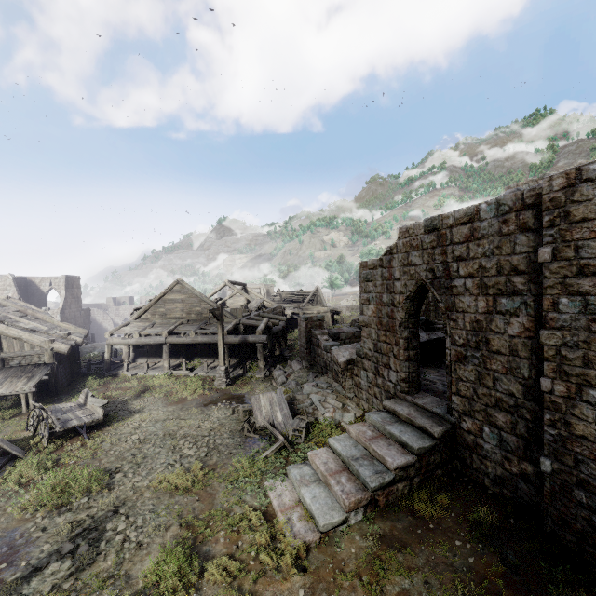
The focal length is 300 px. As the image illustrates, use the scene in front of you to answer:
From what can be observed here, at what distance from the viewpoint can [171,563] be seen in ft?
19.4

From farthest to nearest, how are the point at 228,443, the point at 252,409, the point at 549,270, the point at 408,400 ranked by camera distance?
the point at 252,409 > the point at 228,443 > the point at 408,400 > the point at 549,270

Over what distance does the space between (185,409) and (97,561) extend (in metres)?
8.12

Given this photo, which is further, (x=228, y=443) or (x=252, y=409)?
(x=252, y=409)

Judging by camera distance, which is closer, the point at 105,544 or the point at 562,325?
the point at 562,325

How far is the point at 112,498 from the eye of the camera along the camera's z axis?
8.37m

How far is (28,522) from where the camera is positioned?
7727mm

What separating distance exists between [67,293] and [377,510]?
135ft

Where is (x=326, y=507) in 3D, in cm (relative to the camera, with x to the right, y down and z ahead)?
(72, 528, 753)

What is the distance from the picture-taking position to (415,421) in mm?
9047

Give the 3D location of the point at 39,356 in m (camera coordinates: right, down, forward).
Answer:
(-15.05, 3.39, 17.36)

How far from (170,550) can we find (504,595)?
6.75 meters

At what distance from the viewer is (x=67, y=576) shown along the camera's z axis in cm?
617

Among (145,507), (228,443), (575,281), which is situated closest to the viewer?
(575,281)

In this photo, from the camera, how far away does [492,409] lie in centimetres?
754

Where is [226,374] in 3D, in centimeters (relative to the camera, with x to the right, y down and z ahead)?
(-419, 452, 1755)

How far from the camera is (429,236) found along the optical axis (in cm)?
912

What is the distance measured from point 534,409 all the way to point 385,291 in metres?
5.73

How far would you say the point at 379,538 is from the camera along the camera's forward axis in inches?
271

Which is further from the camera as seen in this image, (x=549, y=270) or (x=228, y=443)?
(x=228, y=443)

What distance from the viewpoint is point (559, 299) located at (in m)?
5.76

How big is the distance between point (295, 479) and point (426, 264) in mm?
7535

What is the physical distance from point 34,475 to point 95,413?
12.4 feet
